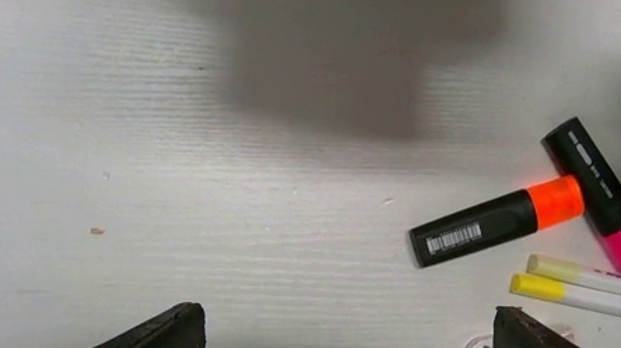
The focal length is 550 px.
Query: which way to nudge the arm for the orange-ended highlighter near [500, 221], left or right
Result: I'd say right.
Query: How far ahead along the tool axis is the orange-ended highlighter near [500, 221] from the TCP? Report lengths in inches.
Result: Around 5.4 inches to go.
